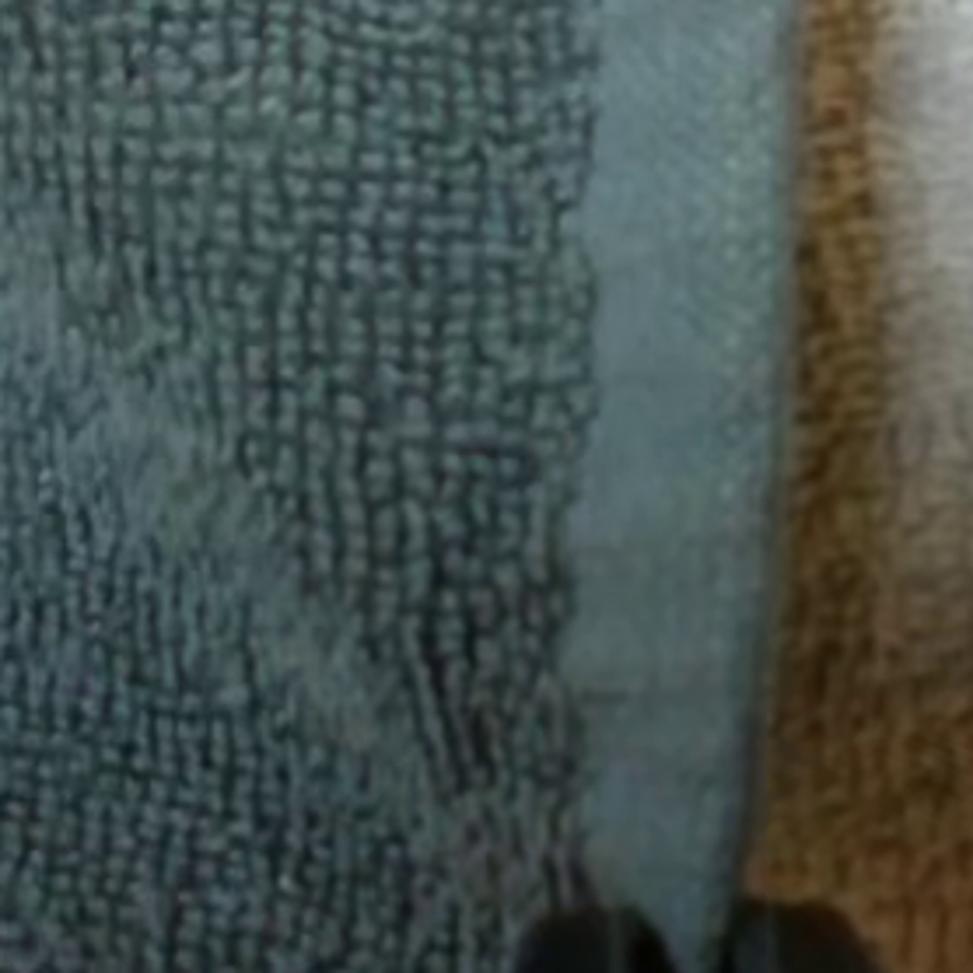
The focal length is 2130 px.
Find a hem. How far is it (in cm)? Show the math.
Pixel: (680, 320)
Edge pixels: (595, 305), (784, 310)
Apparent span = sqrt((784 - 595)**2 + (310 - 305)**2) = 189 px
True span ~ 1.2 cm
Distance = focal length * true span / apparent span = 2130 * 1.2 / 189 = 13.5 cm
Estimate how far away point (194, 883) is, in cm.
14.4
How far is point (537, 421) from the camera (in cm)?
13.8
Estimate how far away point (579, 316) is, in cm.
13.8
